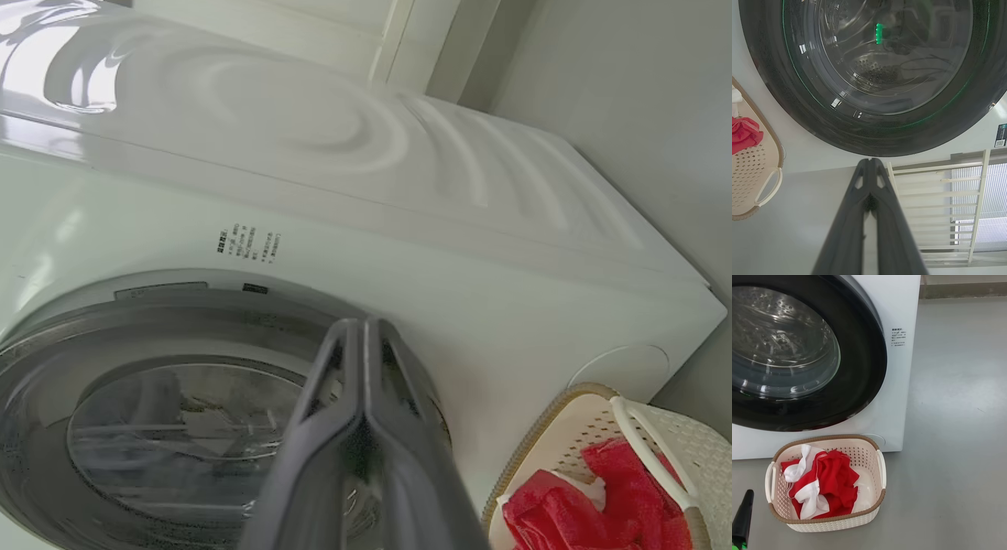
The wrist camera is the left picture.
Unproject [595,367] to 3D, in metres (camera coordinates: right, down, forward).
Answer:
(0.217, 0.087, 0.532)

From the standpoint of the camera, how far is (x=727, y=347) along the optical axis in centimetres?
52.5

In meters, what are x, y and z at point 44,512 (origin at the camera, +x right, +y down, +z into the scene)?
(-0.336, 0.247, 0.563)

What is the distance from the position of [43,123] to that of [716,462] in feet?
1.931

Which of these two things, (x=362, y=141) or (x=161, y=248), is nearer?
(x=161, y=248)

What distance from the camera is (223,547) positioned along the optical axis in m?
0.641

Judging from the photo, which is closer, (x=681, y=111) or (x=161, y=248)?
(x=161, y=248)

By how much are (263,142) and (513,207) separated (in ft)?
0.825

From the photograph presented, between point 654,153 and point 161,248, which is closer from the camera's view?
point 161,248

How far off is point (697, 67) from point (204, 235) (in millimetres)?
577

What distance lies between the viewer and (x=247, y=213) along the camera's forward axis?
401 mm

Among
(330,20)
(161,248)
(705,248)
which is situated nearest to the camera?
(161,248)

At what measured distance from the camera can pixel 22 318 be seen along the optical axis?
1.393ft

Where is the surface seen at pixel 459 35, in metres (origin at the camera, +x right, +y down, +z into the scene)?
(0.196, -0.507, 1.132)

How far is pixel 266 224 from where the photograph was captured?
40.6cm

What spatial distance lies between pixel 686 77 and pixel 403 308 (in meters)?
0.455

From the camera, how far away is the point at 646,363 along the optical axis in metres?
0.536

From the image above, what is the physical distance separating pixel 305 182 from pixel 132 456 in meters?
0.382

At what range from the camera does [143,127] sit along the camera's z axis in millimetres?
435

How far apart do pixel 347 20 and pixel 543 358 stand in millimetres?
921

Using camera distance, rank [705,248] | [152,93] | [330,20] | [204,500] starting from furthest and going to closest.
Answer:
1. [330,20]
2. [204,500]
3. [705,248]
4. [152,93]

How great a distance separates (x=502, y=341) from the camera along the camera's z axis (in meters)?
0.501

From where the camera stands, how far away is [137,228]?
1.303ft
